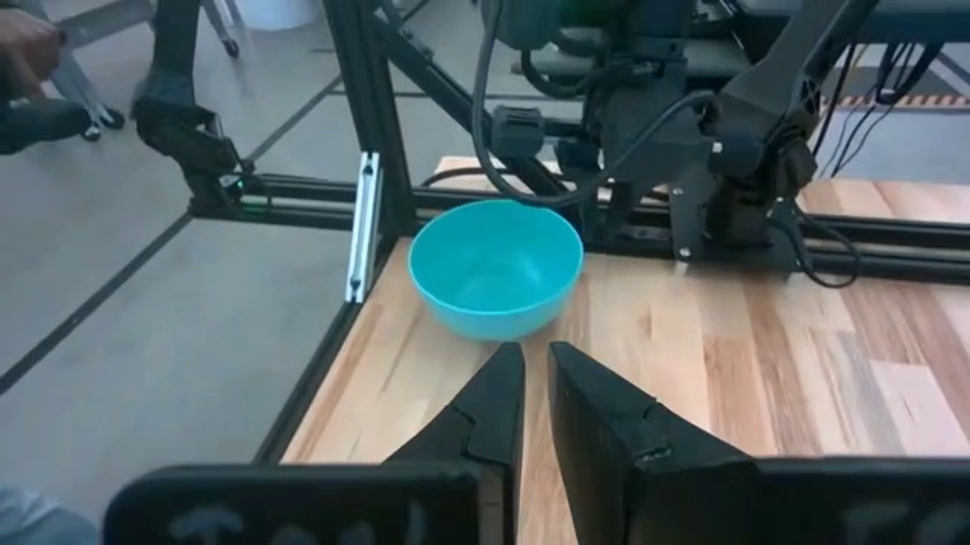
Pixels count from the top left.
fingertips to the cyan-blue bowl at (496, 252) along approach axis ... 0.364 m
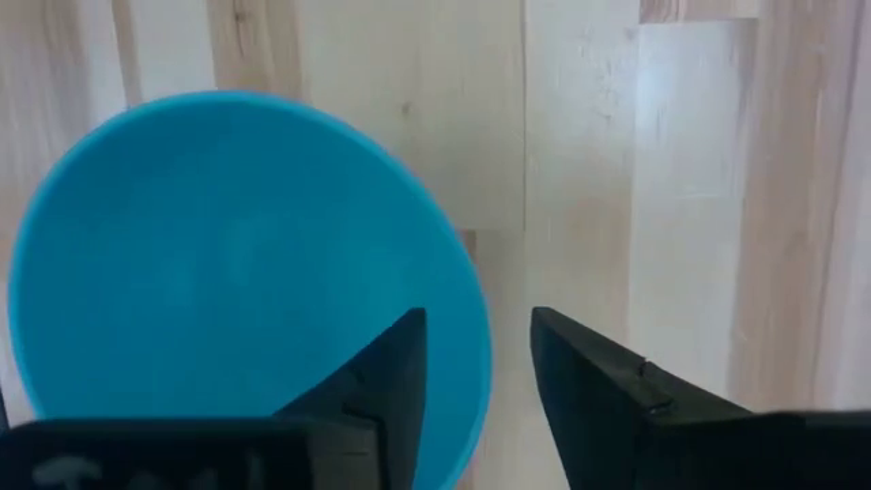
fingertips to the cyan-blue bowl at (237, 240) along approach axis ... 0.071 m
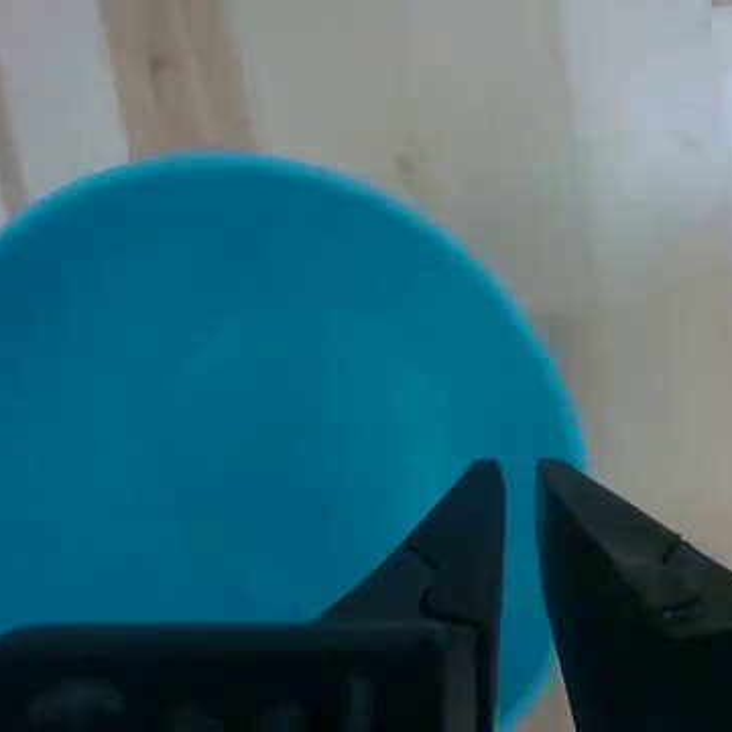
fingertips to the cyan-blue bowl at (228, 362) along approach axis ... 0.069 m
